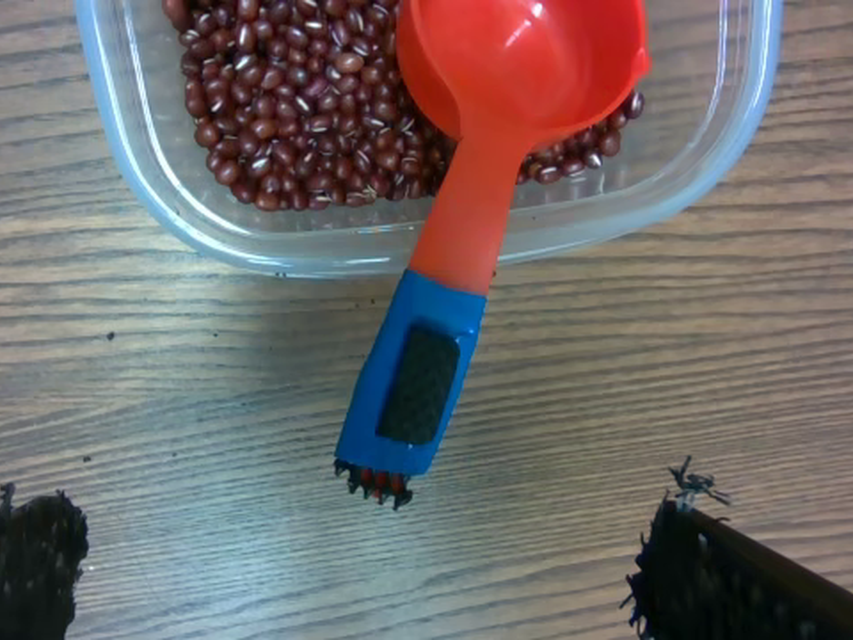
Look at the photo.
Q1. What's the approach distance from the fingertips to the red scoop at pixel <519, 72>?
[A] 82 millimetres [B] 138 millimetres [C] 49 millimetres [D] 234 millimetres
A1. [A] 82 millimetres

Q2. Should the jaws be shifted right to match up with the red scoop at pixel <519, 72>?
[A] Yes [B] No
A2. [A] Yes

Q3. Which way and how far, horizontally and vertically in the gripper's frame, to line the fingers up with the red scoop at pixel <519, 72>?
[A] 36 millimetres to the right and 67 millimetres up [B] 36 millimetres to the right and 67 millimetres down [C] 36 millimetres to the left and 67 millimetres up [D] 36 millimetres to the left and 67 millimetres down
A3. [A] 36 millimetres to the right and 67 millimetres up

